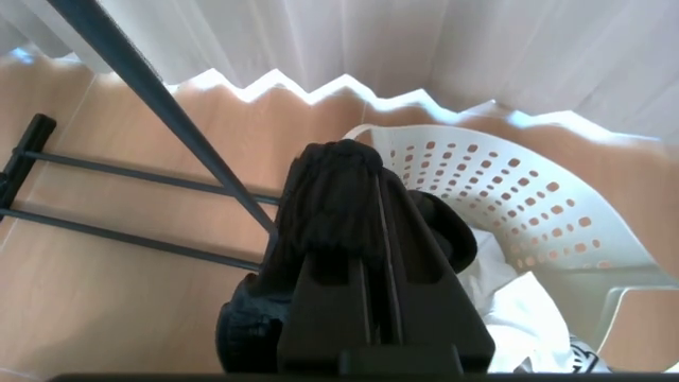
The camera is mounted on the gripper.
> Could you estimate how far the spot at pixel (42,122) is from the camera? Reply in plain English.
Looking through the camera, the spot at pixel (42,122) is about 964 mm away.
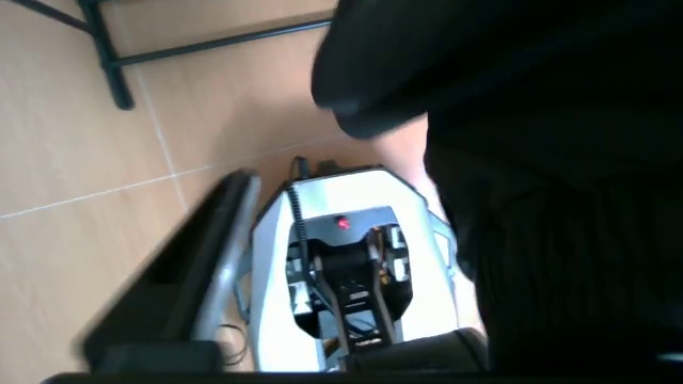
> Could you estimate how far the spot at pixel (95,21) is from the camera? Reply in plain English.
Looking through the camera, the spot at pixel (95,21) is about 905 mm away.
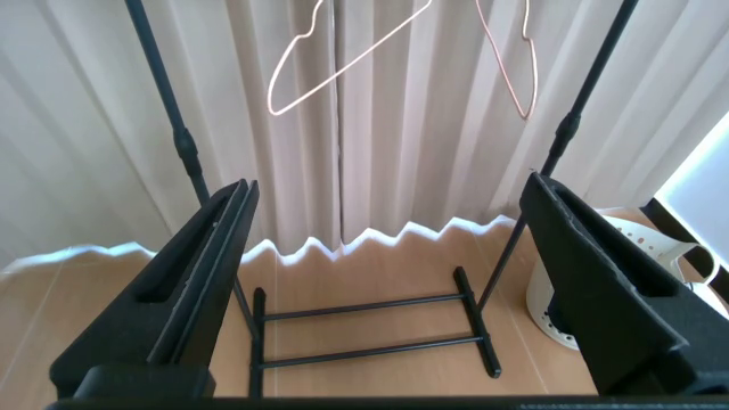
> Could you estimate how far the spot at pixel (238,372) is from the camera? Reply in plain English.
Looking through the camera, the spot at pixel (238,372) is about 1181 mm away.
